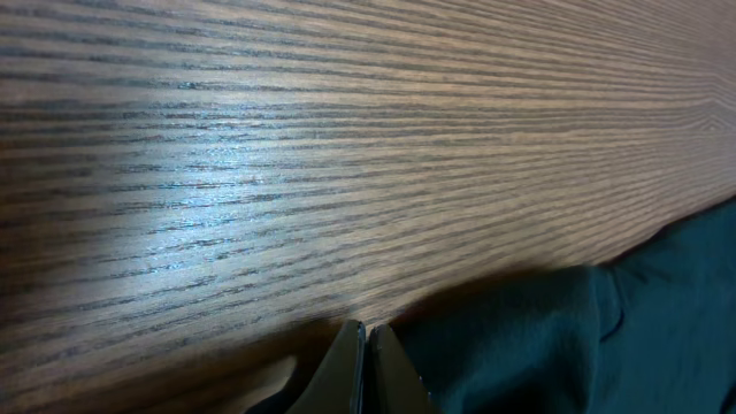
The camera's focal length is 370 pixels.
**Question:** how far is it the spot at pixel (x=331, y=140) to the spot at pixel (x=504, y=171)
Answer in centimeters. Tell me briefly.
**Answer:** From the spot at pixel (x=331, y=140) to the spot at pixel (x=504, y=171) it is 7.4 cm.

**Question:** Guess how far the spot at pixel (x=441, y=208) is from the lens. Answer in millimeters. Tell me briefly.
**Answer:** The spot at pixel (x=441, y=208) appears at a camera distance of 121 mm.

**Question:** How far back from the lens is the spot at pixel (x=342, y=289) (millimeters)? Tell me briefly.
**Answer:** The estimated depth of the spot at pixel (x=342, y=289) from the camera is 101 mm.

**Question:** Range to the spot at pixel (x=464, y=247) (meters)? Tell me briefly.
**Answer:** Measured from the camera, the spot at pixel (x=464, y=247) is 0.129 m away.

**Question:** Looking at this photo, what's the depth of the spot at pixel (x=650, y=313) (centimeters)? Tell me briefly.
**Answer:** The spot at pixel (x=650, y=313) has a depth from the camera of 21.5 cm.

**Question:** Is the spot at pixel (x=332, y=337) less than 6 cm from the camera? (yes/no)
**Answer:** No

